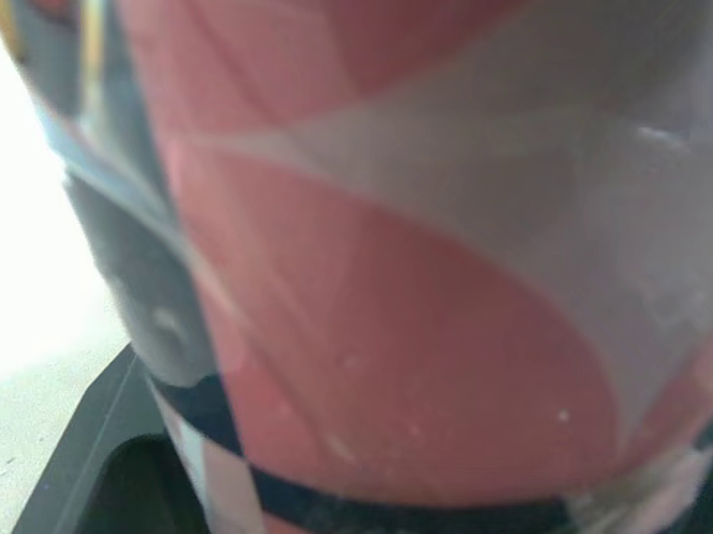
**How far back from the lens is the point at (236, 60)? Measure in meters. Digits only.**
0.041

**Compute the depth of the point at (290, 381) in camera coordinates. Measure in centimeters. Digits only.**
5.2

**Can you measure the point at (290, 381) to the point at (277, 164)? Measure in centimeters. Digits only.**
2.0

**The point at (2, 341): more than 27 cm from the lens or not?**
No.

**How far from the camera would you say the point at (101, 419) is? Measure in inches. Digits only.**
2.5

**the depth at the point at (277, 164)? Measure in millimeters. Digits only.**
44

